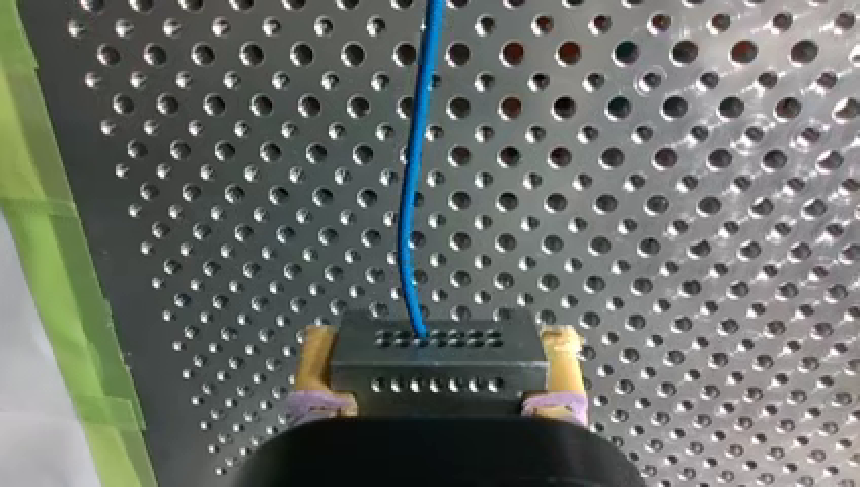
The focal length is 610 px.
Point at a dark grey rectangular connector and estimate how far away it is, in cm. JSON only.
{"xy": [461, 372], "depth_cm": 11.1}
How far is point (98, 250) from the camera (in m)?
0.297
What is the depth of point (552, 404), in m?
0.112
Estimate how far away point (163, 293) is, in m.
0.307
